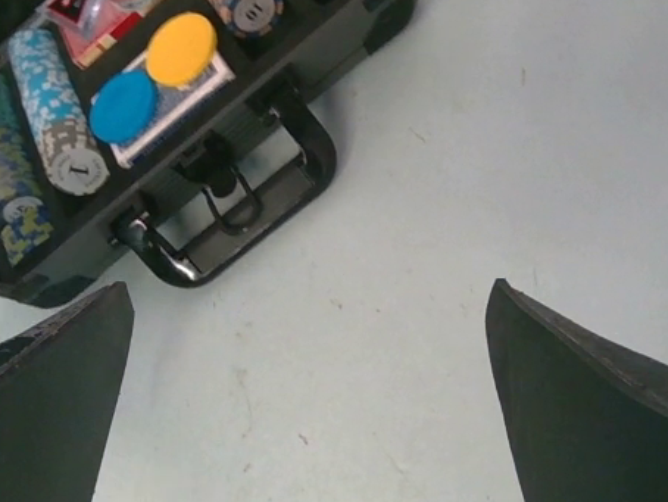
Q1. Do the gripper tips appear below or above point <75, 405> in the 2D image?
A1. Above.

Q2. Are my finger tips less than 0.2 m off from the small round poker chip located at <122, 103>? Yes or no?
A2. no

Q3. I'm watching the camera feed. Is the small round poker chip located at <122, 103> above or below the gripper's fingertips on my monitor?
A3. Above.

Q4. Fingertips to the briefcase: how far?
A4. Roughly 0.358 m.

